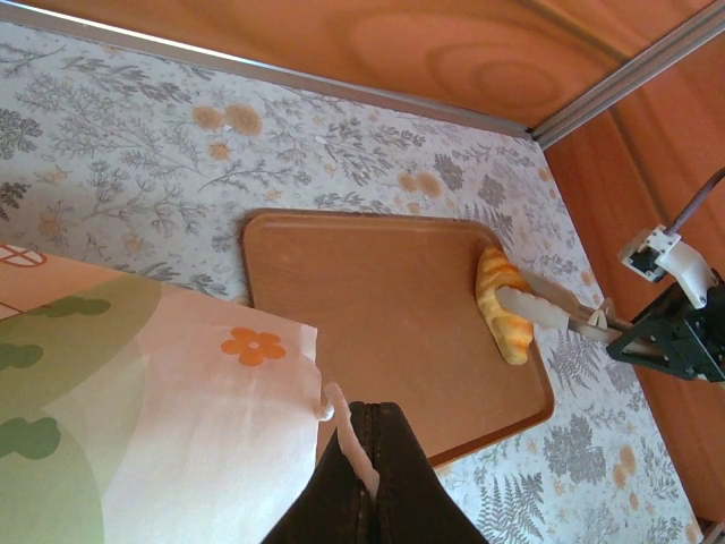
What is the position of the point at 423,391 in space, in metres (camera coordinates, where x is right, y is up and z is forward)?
(0.063, -0.126, 0.463)

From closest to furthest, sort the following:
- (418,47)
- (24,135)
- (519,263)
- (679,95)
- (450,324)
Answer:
(24,135) < (450,324) < (418,47) < (519,263) < (679,95)

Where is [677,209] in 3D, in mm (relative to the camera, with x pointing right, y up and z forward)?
(517, 101, 717)

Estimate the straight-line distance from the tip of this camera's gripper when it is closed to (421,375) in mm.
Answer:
387

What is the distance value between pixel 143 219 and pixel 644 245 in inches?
17.01

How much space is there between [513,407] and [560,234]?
0.359m

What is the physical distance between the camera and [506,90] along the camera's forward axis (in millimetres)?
746

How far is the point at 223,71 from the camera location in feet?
1.587

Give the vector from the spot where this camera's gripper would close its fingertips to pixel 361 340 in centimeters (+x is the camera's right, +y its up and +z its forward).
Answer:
(-0.3, -3.7, 34.9)

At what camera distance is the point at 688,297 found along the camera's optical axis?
1.253ft

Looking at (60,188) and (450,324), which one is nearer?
(60,188)

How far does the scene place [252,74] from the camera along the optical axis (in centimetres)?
50.7

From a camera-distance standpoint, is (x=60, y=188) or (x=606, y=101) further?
(x=606, y=101)

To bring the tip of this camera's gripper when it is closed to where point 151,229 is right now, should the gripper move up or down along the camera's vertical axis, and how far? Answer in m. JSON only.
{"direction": "up", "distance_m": 0.068}

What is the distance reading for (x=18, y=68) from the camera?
360 mm

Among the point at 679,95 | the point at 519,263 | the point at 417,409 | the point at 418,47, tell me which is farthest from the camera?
the point at 679,95

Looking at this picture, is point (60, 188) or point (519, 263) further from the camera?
point (519, 263)

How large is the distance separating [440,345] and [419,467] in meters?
0.446

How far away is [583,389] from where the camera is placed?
0.631 m

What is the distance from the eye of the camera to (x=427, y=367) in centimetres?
47.9

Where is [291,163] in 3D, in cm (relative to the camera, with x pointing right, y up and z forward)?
(-7.8, 11.7, 48.4)

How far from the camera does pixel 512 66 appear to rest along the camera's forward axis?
68.9cm

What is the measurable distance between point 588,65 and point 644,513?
690 millimetres

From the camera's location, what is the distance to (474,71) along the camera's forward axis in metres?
0.680

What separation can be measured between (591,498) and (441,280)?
0.338m

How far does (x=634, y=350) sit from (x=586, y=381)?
232mm

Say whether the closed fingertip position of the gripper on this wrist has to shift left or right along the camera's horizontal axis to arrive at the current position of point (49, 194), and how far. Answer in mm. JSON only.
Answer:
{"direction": "left", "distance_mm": 244}
